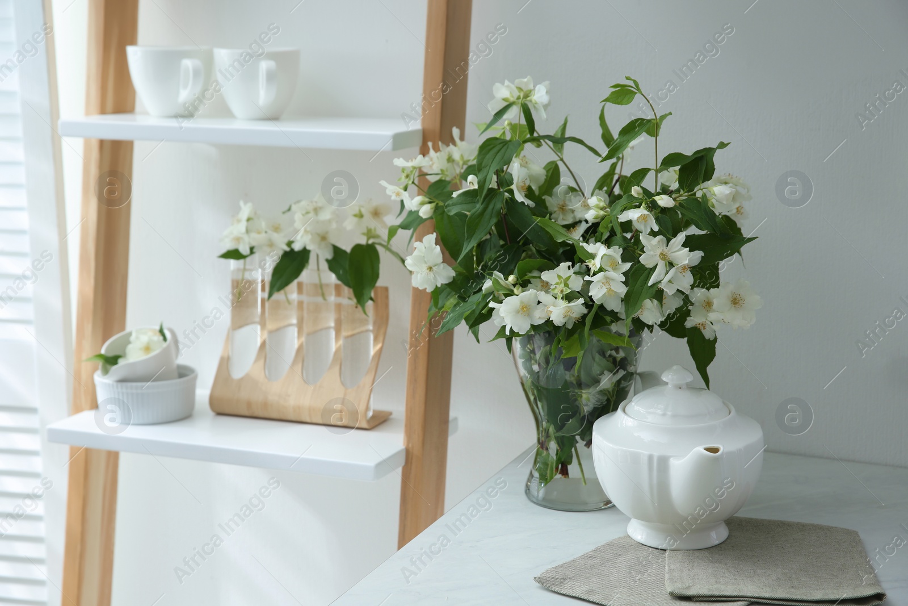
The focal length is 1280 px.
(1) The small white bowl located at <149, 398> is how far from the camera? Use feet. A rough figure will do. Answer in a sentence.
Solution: The distance from the camera to the small white bowl located at <149, 398> is 5 feet.
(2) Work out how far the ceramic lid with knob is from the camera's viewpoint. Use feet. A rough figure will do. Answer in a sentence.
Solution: Relative to the camera, the ceramic lid with knob sits at a depth of 4 feet.
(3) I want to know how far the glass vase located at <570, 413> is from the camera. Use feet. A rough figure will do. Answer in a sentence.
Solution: The distance between the lens and the glass vase located at <570, 413> is 4 feet.
